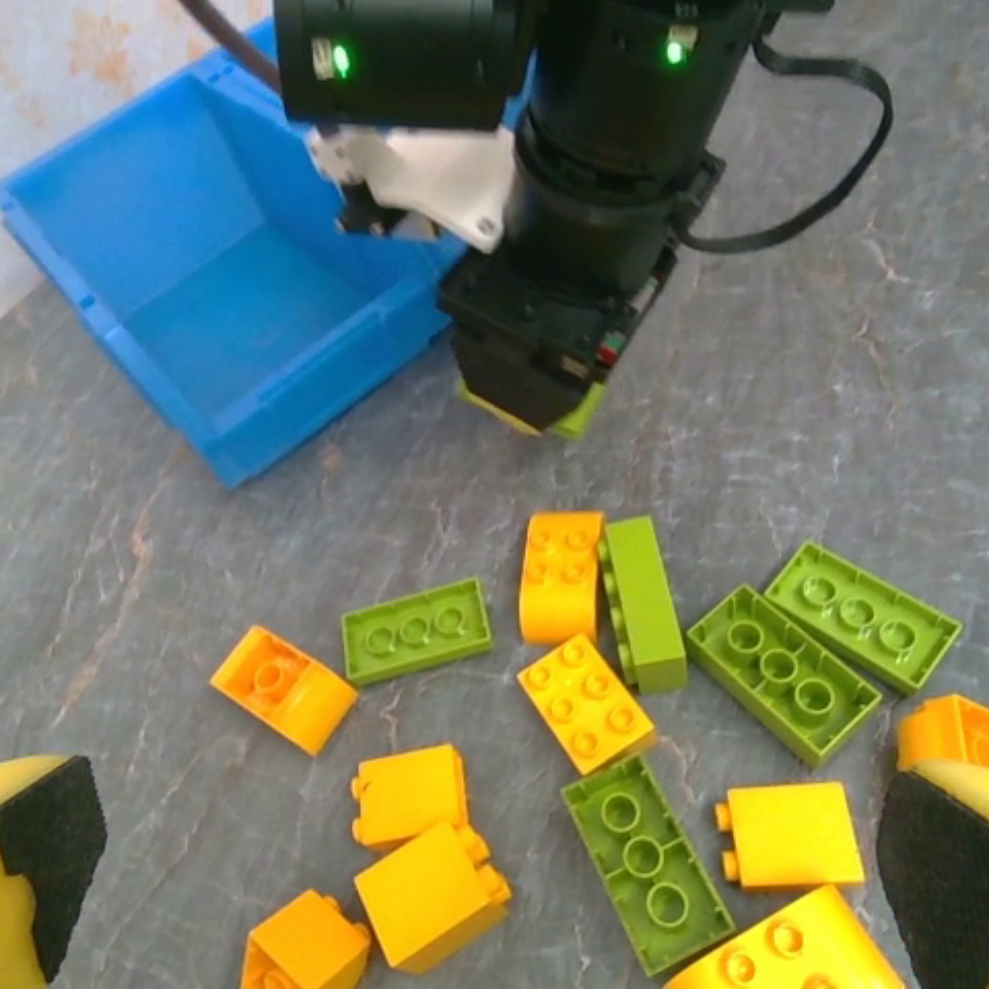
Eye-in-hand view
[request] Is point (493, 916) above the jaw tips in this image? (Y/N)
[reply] N.
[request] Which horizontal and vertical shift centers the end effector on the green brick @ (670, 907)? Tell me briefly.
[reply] 6.0 centimeters right and 16.6 centimeters down should do it.
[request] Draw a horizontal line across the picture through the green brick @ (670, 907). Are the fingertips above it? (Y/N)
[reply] Y.
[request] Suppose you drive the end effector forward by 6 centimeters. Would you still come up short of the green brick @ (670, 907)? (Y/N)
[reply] Y
